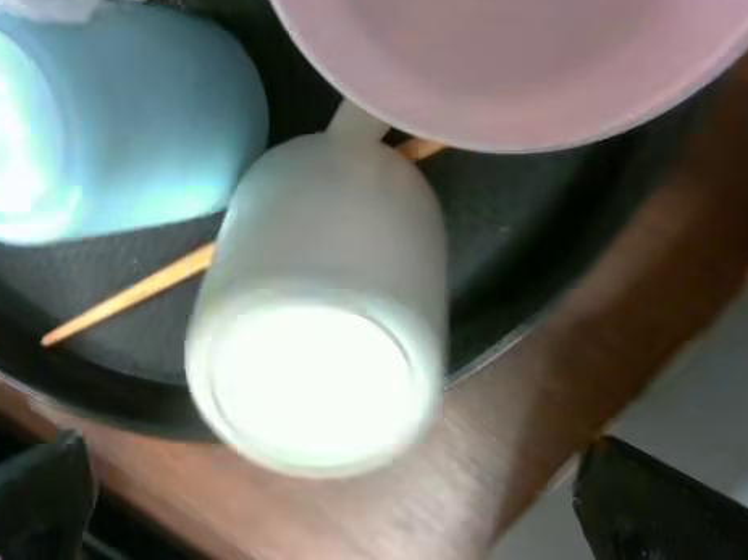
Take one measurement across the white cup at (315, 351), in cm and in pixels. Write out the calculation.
Real size ≈ 9.5 cm
Edge pixels: (315, 134), (315, 476)
Size in pixels = 476 - 134 = 342 px
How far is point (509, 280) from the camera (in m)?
0.179
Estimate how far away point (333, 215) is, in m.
0.127
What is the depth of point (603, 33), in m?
0.121
